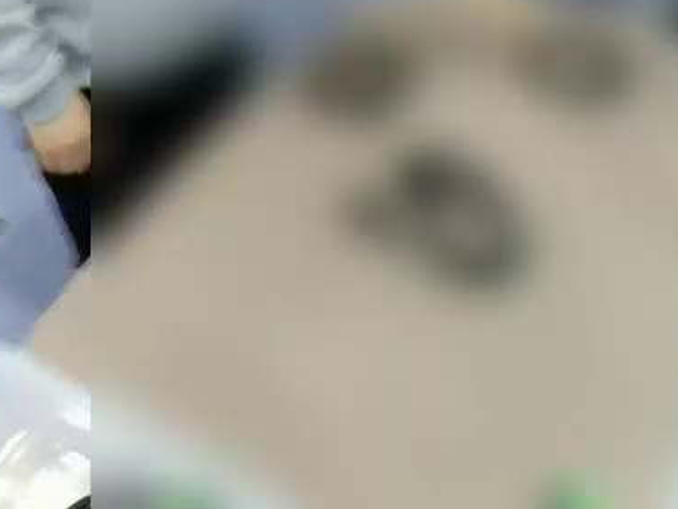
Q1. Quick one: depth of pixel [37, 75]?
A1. Looks like 641 millimetres.

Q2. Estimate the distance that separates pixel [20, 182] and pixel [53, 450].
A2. roughly 1855 millimetres

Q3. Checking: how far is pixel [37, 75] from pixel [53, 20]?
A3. 76 millimetres

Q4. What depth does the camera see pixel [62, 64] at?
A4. It's 684 millimetres away.

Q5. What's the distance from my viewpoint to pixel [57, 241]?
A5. The camera is 1907 millimetres from pixel [57, 241].

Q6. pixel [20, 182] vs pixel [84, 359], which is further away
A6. That would be pixel [20, 182].

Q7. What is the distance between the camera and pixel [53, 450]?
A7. Around 516 millimetres.

